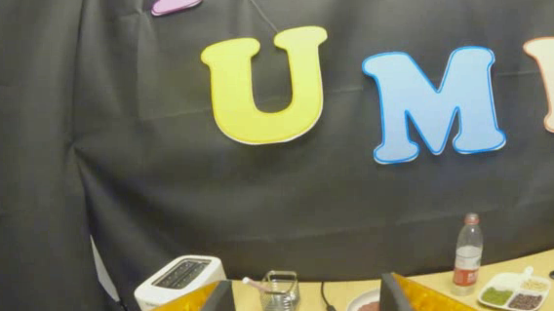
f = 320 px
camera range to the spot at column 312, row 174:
78 cm
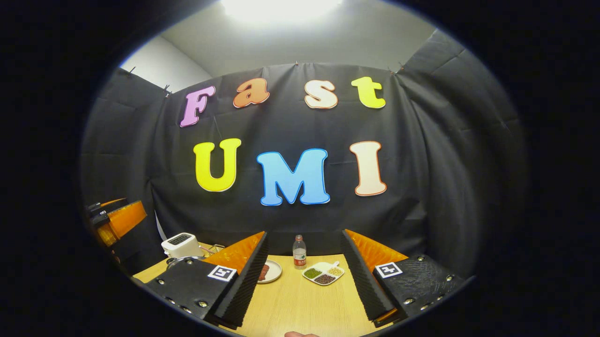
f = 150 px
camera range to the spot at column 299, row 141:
71 cm
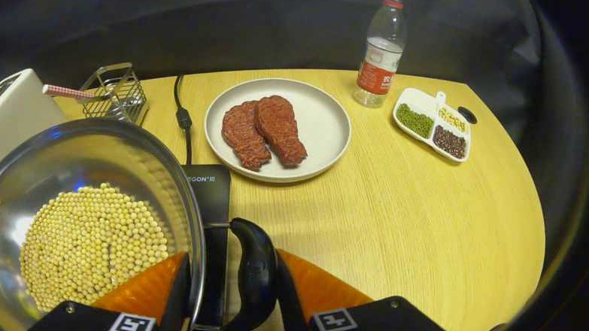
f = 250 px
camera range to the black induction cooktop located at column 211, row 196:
21 cm
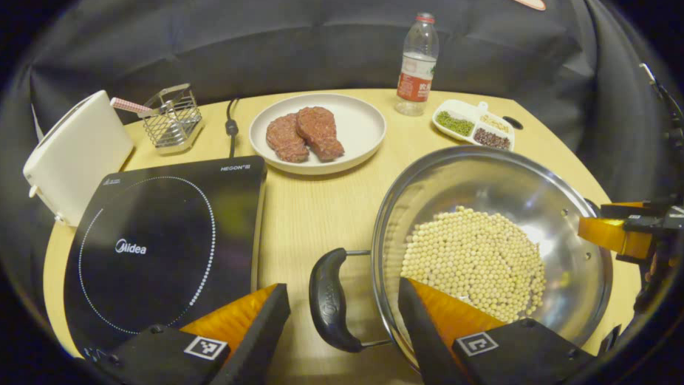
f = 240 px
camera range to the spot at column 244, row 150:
34 cm
